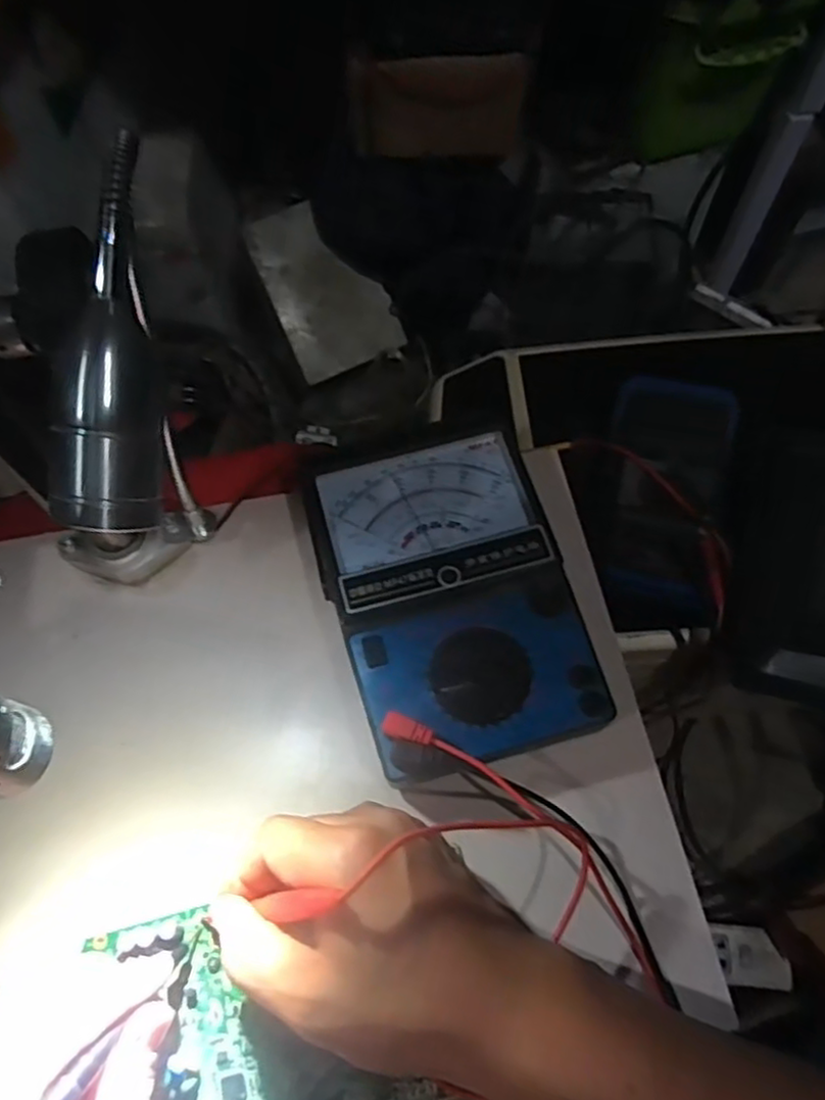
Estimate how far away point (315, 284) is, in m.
0.870
